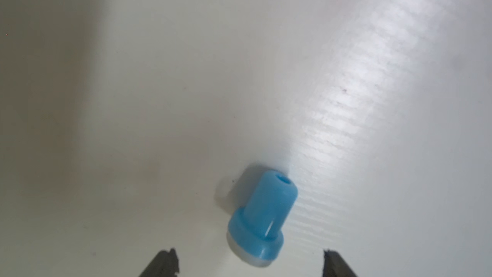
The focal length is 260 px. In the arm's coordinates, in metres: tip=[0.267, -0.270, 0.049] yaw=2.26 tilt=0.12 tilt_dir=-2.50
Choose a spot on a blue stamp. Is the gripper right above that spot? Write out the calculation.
Blue stamp: at (261, 212)
Going straight down, the gripper lands at: (248, 231)
Gap right in the picture ≈ 0.006 m
Gap up in the picture ≈ 0.007 m
Picture right, in the arm's axes = (cos(yaw), sin(yaw)) = (cos(2.26), sin(2.26)) = (-0.636, 0.772)
Picture up, in the arm's axes = (-sin(yaw), cos(yaw)) = (-0.772, -0.636)
Move = gap right × picture right + gap up × picture up = 0.006 × (-0.636, 0.772) + 0.007 × (-0.772, -0.636) = (-0.009, 0.000) m
New position = tip + move = (0.267, -0.270) + (-0.009, 0.000) = (0.258, -0.270) m
Length of the move = √((-0.009)² + 0.000²) = 0.009 m
Lined up (within 0.02 m)? 0.009 < 0.02, so yes
